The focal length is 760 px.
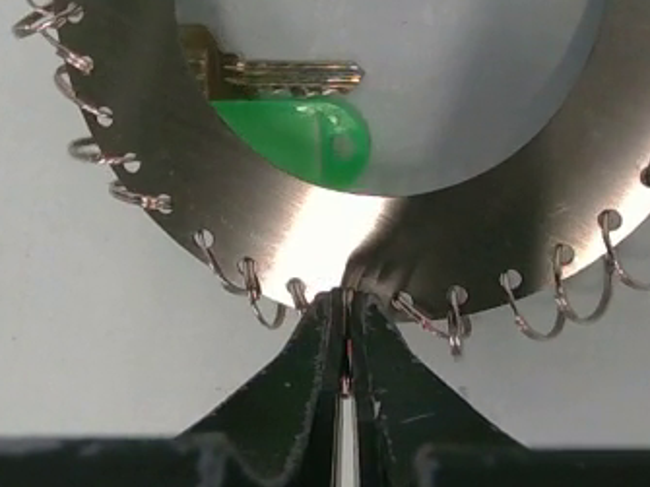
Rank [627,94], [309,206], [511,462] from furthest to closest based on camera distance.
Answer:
[309,206] > [627,94] > [511,462]

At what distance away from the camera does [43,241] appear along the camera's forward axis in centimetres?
21.0

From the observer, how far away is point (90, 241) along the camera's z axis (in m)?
0.206

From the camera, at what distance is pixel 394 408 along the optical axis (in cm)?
8.8

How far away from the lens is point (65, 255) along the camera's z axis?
0.688 feet

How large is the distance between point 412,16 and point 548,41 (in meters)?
0.030

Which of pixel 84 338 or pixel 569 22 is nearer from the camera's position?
pixel 569 22

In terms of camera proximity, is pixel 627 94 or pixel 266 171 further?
pixel 266 171

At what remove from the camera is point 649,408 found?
17.8 centimetres

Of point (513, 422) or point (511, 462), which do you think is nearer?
point (511, 462)

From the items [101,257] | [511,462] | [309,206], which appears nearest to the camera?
[511,462]

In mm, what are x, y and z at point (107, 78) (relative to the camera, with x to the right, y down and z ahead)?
(-50, -38, 175)

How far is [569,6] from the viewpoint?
15.8cm

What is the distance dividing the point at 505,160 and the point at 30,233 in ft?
0.430

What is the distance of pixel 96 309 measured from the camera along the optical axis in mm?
212

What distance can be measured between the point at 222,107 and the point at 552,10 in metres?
0.075

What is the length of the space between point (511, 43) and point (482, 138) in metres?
0.022

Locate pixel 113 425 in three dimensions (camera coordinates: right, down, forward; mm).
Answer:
(-61, 53, 224)

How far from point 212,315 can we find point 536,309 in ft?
0.274

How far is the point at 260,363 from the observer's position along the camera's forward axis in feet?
0.664

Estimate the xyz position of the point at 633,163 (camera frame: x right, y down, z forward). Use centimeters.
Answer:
(6.3, -1.6, 15.1)

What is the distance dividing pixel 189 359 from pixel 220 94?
76mm

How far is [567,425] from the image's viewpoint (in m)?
0.185
